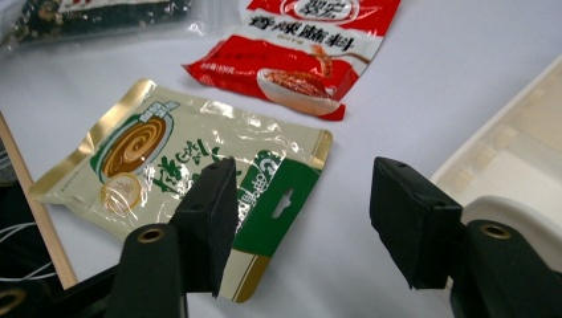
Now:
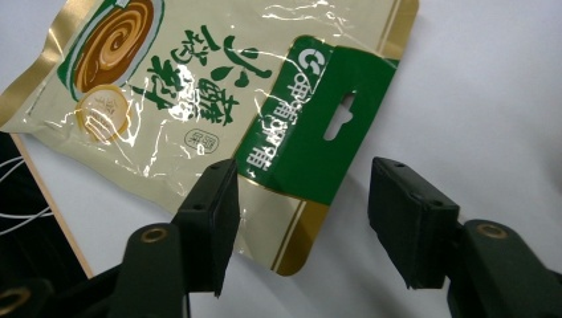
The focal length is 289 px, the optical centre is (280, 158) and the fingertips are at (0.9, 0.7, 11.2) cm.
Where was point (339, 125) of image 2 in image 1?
[282, 208]
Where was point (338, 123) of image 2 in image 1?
[281, 207]
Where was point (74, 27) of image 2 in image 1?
[106, 131]
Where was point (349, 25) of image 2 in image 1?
[292, 145]
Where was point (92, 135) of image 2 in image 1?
[109, 208]
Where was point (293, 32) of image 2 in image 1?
[257, 147]
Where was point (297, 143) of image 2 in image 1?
[254, 219]
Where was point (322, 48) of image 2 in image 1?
[275, 158]
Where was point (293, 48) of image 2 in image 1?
[257, 157]
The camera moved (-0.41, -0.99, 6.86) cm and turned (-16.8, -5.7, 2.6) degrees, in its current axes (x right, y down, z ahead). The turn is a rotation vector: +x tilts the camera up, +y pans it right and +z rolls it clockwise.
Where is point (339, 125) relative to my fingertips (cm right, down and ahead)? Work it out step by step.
In image 1: (282, 208)
Lens distortion: small
With the camera's turn undone = (282, 208) rotated by (16.8, 5.7, -2.6) degrees = (311, 122)
Shift in x = 311 - 339 = -28 px
Pixels from centre = 311 - 280 = 31 px
Depth = (focal length * move right - pixels from centre * move ahead) / shift = (289 * (-0.41) - 31 * 6.86) / (-28) = (-118.49 - 212.66) / (-28) = -331.15 / (-28) = 11.8 cm
Right of the camera = (x - centre x) * depth / focal length = (339 - 280) * 11.8 / 289 = 2.4 cm
Down from the camera = (y - centre y) * depth / focal length = (125 - 158) * 11.8 / 289 = -1.3 cm
From the fingertips = (right, down, depth) - fingertips = (2.4, -1.3, 11.8) - (0.9, 0.7, 11.2) = (1.5, -2.0, 0.6) cm
Between the fingers? maybe
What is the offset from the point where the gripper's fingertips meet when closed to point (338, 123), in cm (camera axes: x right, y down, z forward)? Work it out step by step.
In image 1: (281, 207)
Lens distortion: small
With the camera's turn undone = (281, 207) rotated by (16.8, 5.7, -2.6) degrees = (310, 121)
Shift in x = 310 - 338 = -28 px
Pixels from centre = 310 - 280 = 30 px
Depth = (focal length * move right - pixels from centre * move ahead) / shift = (289 * (-0.41) - 30 * 6.86) / (-28) = (-118.49 - 205.8) / (-28) = -324.29 / (-28) = 11.6 cm
Right of the camera = (x - centre x) * depth / focal length = (338 - 280) * 11.6 / 289 = 2.3 cm
Down from the camera = (y - centre y) * depth / focal length = (123 - 158) * 11.6 / 289 = -1.4 cm
From the fingertips = (right, down, depth) - fingertips = (2.3, -1.4, 11.6) - (0.9, 0.7, 11.2) = (1.4, -2.1, 0.4) cm
Between the fingers? no
